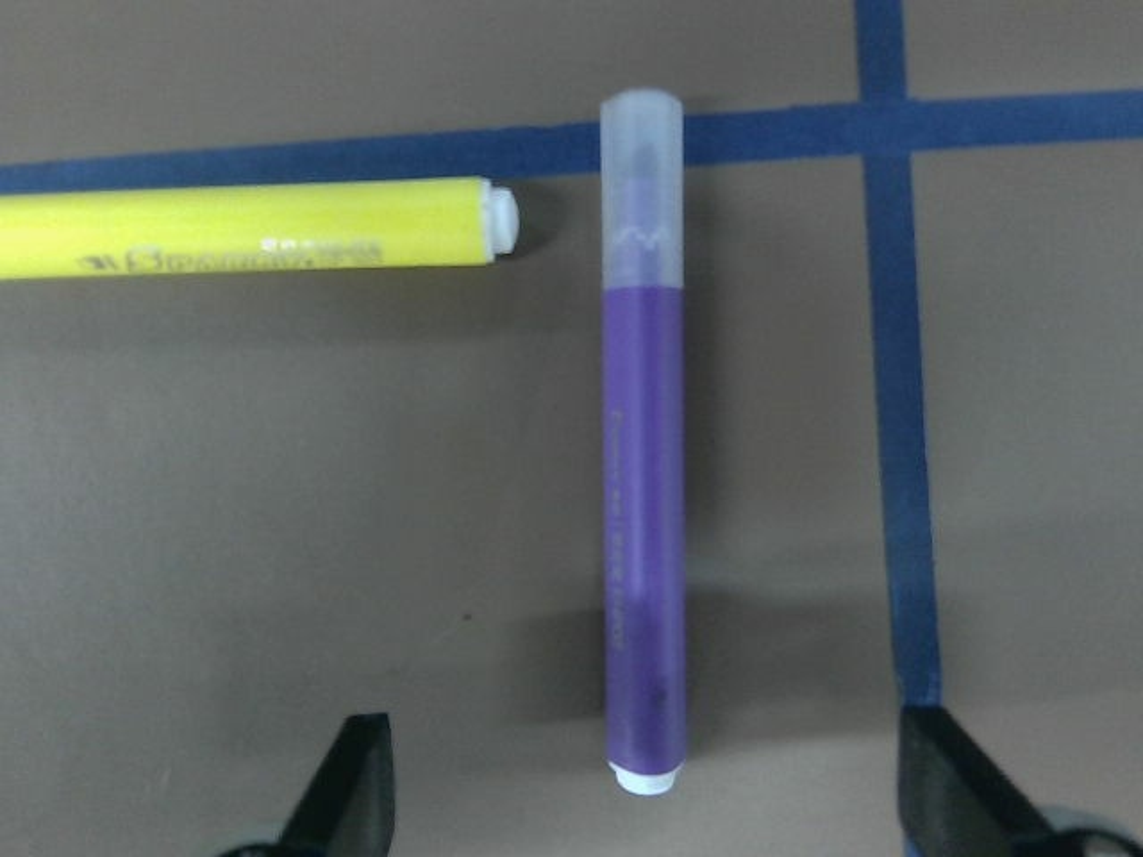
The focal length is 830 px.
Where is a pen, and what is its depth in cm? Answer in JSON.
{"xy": [643, 518], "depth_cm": 15.7}
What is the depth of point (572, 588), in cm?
16.9
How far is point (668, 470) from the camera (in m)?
0.157
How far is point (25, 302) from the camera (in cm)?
16.2
